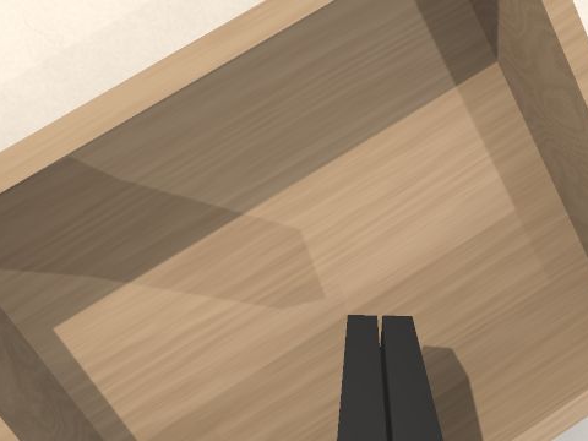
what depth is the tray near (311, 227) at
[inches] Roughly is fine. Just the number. 5
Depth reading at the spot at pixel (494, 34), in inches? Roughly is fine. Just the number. 5
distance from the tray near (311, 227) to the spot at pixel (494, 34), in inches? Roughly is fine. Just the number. 2
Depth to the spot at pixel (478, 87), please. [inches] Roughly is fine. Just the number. 5
